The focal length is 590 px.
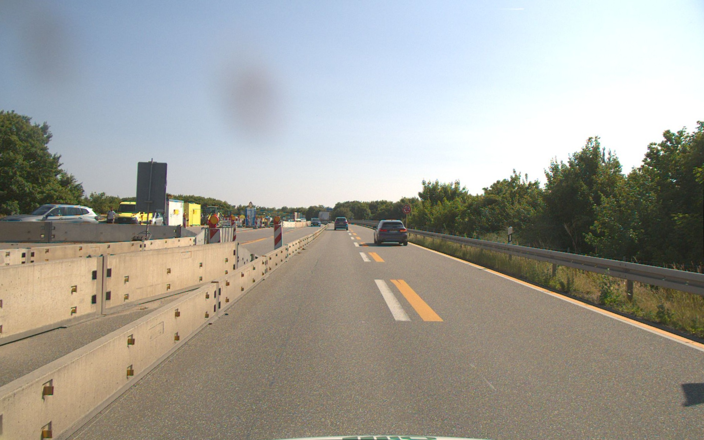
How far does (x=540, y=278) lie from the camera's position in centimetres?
1488

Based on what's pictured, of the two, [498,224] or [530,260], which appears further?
[498,224]

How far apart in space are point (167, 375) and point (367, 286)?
7.91 meters

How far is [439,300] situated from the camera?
1146 centimetres

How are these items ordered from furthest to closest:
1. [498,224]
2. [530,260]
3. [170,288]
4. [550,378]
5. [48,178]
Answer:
[48,178] → [498,224] → [530,260] → [170,288] → [550,378]

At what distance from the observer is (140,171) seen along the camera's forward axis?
82.0 ft

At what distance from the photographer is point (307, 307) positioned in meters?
10.2

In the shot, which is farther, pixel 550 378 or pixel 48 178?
pixel 48 178

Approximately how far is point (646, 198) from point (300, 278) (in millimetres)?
11494

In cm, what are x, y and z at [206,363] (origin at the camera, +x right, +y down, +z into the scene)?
(-158, 147, 620)

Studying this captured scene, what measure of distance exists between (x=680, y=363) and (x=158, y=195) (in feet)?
72.6

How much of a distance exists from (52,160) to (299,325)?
53062mm

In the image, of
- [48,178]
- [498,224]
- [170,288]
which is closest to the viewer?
[170,288]

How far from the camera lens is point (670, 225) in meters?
18.8

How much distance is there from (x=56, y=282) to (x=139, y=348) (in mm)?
3133

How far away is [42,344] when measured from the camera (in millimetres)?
7108

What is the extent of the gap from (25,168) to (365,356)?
53544mm

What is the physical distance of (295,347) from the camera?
7049 millimetres

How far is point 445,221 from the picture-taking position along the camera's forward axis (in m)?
56.9

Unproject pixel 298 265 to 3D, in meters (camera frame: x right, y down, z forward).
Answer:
(-1.89, 1.49, 18.78)

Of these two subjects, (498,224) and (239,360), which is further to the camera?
(498,224)

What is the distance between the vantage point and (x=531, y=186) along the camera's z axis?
3796 centimetres

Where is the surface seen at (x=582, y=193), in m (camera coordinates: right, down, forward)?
(9.56, -0.92, 25.22)
